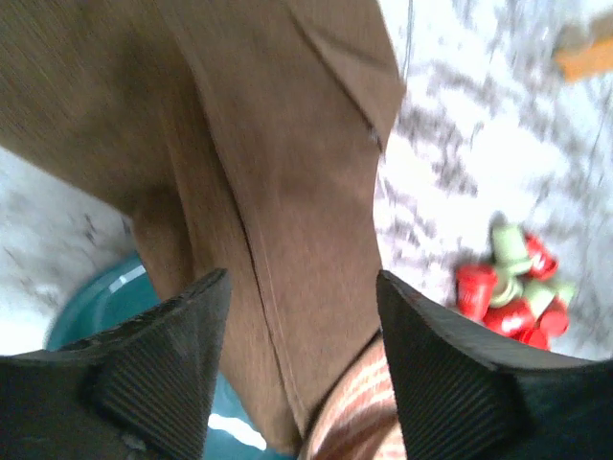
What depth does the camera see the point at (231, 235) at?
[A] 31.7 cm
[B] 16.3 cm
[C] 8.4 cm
B
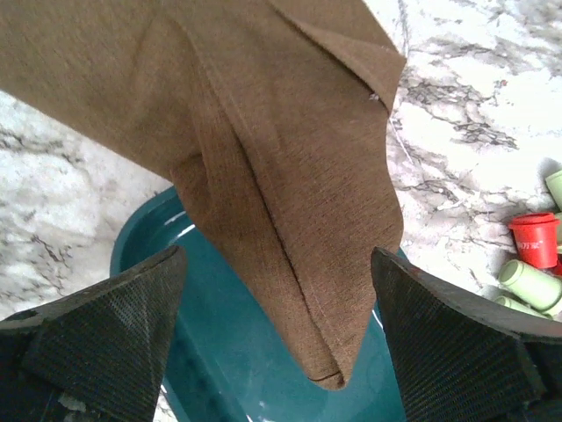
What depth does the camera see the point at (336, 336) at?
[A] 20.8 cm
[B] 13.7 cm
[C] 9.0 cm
A
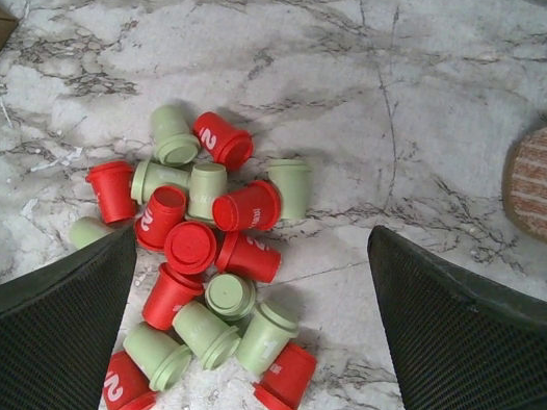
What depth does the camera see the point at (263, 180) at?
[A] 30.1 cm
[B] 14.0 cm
A
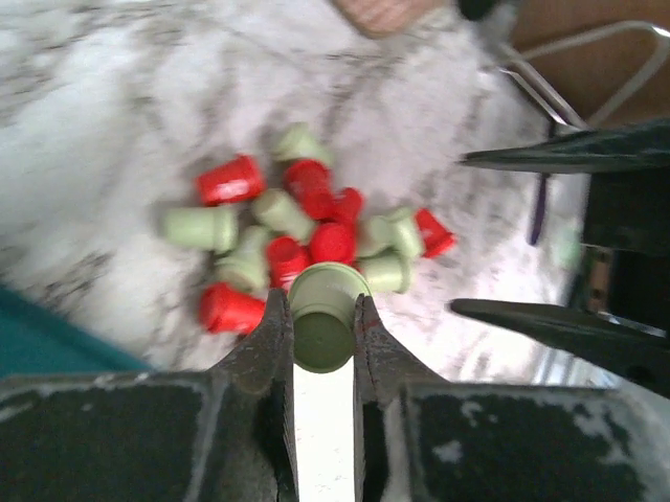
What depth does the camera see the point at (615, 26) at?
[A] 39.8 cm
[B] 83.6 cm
A
